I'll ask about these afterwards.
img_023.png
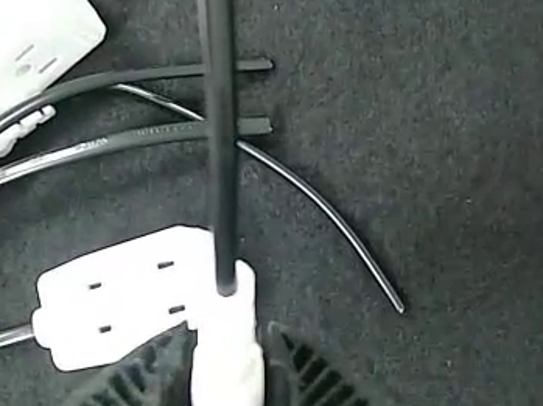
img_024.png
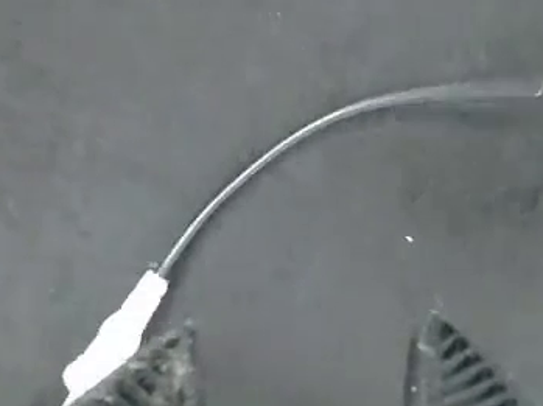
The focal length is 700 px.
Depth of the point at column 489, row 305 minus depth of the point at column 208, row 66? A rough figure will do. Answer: 0.03 m
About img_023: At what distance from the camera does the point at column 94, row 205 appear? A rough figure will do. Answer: 0.21 m
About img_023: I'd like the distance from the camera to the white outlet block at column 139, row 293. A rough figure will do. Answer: 0.18 m
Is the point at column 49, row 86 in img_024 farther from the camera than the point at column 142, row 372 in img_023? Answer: Yep
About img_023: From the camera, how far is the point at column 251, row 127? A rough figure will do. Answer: 0.19 m
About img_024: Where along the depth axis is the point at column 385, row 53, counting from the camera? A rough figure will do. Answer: 0.20 m
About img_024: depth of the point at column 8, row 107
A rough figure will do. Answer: 0.19 m
